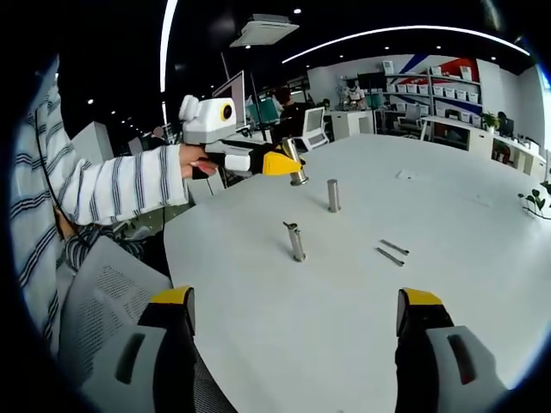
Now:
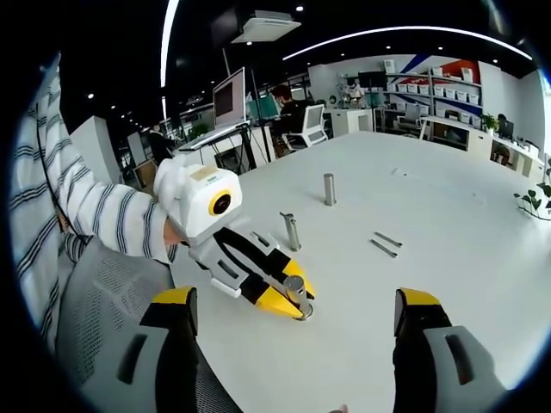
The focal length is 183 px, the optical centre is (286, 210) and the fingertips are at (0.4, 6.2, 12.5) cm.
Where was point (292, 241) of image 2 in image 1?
[296, 251]
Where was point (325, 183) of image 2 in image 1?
[329, 190]
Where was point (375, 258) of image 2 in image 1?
[381, 267]
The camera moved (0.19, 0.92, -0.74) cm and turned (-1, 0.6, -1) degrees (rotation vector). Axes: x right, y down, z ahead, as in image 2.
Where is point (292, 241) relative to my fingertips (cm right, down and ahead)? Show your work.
In image 1: (296, 251)
Lens distortion: small
With the camera's turn undone = (296, 251) rotated by (1, -0.6, 1) degrees = (293, 248)
Disparity in y = 248 - 241 = 7 px, too small to triangulate
Estimated depth ≈ 27.2 cm
Right of the camera = (x - centre x) · depth / focal length = (292 - 286) · 27.2 / 183 = 0.9 cm
Down from the camera = (y - centre y) · depth / focal length = (241 - 210) · 27.2 / 183 = 4.6 cm
From the fingertips = (right, down, depth) - fingertips = (0.9, 4.6, 27.2) - (0.4, 6.2, 12.5) = (0.5, -1.6, 14.7) cm
Between the fingers? no
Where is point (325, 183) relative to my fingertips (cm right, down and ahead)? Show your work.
In image 1: (329, 190)
Lens distortion: small
With the camera's turn undone = (329, 190) rotated by (1, -0.6, 1) degrees = (327, 188)
Disparity in y = 188 - 183 = 5 px, too small to triangulate
Estimated depth ≈ 35.1 cm
Right of the camera ≈ 7.7 cm
Down from the camera ≈ -5.3 cm
From the fingertips = (right, down, depth) - fingertips = (7.7, -5.3, 35.1) - (0.4, 6.2, 12.5) = (7.3, -11.5, 22.6) cm
Between the fingers? no
